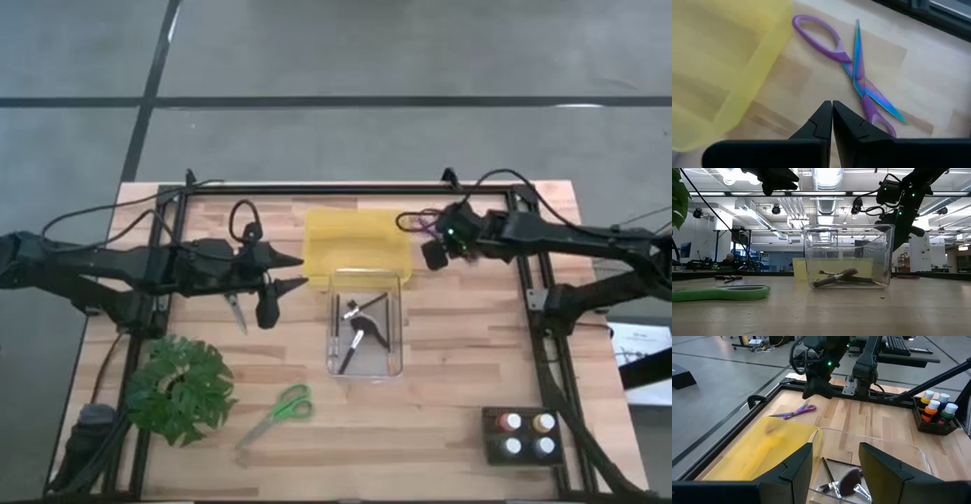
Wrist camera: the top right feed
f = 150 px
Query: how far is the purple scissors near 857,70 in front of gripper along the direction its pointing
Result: Approx. 11.0 cm.
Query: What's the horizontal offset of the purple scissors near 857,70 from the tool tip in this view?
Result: 4.0 cm right.
